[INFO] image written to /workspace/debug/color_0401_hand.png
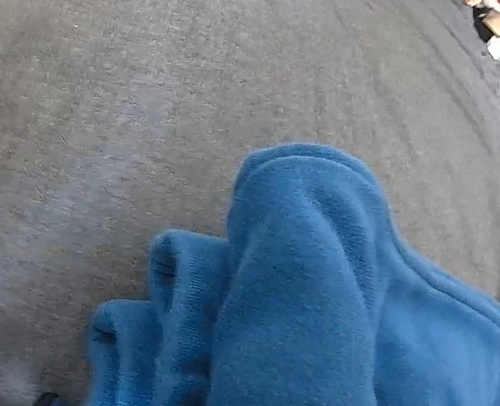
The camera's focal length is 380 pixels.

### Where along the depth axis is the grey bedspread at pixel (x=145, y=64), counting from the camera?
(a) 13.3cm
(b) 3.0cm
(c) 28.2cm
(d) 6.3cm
(a) 13.3cm

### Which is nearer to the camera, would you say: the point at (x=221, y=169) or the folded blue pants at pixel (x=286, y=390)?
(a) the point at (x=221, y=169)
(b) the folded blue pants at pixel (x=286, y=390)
(b) the folded blue pants at pixel (x=286, y=390)

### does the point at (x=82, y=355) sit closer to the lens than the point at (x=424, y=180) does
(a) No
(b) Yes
(b) Yes

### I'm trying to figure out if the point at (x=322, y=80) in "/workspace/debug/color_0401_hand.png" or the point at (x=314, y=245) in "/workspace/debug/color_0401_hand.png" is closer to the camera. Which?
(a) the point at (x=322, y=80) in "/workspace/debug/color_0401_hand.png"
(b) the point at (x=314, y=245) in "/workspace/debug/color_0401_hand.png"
(b) the point at (x=314, y=245) in "/workspace/debug/color_0401_hand.png"

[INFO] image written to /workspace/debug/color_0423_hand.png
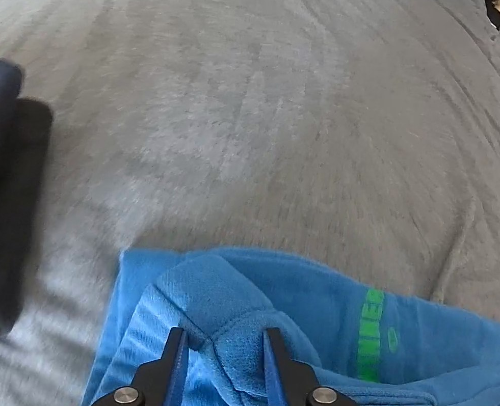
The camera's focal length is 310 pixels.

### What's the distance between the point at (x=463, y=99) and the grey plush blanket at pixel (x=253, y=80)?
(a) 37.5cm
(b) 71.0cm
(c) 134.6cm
(a) 37.5cm

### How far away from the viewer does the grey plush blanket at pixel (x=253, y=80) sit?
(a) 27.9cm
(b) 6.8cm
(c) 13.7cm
(a) 27.9cm

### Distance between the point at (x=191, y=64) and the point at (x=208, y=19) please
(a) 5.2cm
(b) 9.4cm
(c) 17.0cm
(b) 9.4cm

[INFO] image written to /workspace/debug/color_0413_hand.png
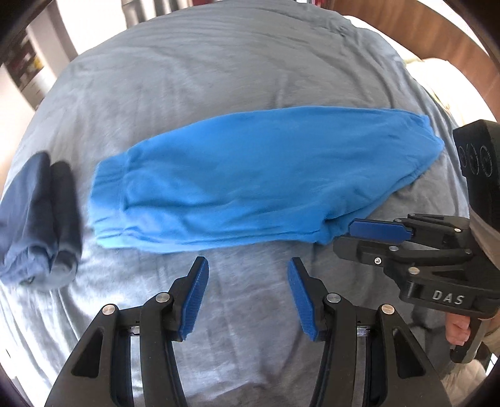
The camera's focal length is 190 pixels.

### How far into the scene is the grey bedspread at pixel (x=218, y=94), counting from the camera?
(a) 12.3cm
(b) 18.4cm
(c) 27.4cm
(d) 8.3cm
(c) 27.4cm

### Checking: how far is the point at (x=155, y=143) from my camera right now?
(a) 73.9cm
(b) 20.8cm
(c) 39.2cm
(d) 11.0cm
(b) 20.8cm

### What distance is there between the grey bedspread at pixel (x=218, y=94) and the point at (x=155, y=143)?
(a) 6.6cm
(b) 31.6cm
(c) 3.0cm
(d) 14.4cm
(d) 14.4cm

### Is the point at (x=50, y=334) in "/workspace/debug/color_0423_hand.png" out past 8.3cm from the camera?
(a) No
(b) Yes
(b) Yes

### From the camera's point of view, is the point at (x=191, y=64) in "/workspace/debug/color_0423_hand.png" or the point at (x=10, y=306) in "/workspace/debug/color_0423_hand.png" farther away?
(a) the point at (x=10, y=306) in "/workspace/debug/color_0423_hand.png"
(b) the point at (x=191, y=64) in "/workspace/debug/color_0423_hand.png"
(b) the point at (x=191, y=64) in "/workspace/debug/color_0423_hand.png"

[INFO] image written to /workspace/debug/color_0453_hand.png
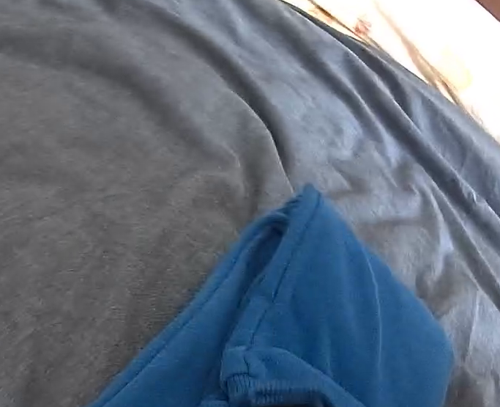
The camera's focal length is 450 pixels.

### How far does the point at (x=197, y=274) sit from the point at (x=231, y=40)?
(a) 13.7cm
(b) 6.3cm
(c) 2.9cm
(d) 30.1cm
(d) 30.1cm

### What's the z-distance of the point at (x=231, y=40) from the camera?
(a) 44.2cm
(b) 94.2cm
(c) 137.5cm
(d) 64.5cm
(a) 44.2cm

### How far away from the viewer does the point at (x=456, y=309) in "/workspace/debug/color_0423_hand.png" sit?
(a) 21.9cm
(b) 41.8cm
(a) 21.9cm

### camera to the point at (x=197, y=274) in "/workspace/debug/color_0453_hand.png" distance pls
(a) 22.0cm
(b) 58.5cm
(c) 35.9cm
(a) 22.0cm

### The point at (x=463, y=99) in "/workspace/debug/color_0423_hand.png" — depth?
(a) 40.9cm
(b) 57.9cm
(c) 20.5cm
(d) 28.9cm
(a) 40.9cm

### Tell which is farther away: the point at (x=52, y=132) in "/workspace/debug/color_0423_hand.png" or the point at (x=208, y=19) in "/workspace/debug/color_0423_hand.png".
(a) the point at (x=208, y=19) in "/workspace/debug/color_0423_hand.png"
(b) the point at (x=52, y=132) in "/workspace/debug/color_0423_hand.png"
(a) the point at (x=208, y=19) in "/workspace/debug/color_0423_hand.png"

